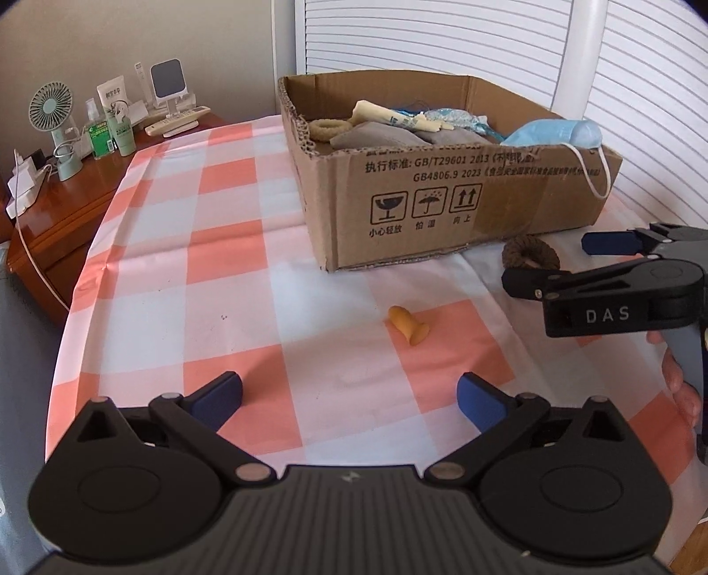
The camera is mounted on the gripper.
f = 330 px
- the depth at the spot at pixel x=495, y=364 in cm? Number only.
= 16.0
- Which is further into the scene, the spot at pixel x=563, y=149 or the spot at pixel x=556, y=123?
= spot at pixel x=556, y=123
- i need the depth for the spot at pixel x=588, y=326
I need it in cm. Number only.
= 11.3
